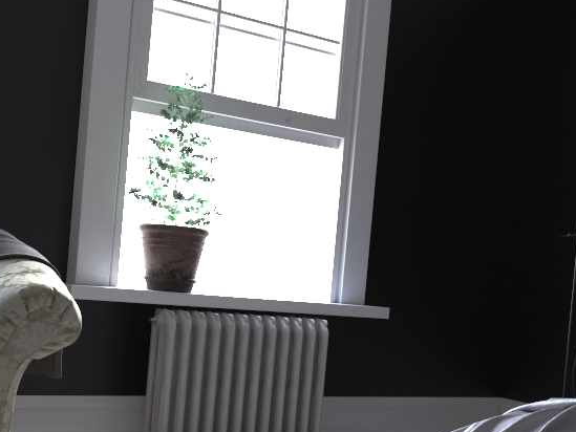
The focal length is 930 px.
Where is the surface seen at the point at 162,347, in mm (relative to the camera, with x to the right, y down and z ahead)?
(-651, 680, 4767)

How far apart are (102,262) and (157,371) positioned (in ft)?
2.06

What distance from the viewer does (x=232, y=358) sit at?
4879 mm

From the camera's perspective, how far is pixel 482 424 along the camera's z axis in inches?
119

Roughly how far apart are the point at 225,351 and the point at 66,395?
0.85 metres

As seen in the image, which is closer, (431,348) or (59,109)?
(59,109)

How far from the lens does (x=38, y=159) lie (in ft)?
15.5

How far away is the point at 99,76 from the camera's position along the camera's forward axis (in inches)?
188

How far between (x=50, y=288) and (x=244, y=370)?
2058 mm

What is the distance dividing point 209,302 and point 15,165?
120 centimetres

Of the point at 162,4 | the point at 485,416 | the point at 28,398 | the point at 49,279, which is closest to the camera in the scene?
the point at 49,279

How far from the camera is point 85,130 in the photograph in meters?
4.75

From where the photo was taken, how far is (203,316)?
480cm

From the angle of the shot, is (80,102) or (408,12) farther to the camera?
(408,12)

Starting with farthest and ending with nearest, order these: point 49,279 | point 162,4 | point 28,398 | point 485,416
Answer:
point 485,416 → point 162,4 → point 28,398 → point 49,279

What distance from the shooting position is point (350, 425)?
5753mm

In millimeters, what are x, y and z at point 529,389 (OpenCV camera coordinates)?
(1653, 1187, 6280)

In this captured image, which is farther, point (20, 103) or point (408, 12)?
point (408, 12)

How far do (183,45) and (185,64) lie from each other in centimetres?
10

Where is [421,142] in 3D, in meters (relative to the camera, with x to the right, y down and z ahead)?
(0.86, -0.47, 6.10)

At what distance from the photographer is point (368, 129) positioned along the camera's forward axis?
18.7ft

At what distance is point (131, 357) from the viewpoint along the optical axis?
196 inches

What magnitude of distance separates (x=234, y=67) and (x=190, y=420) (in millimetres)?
1954
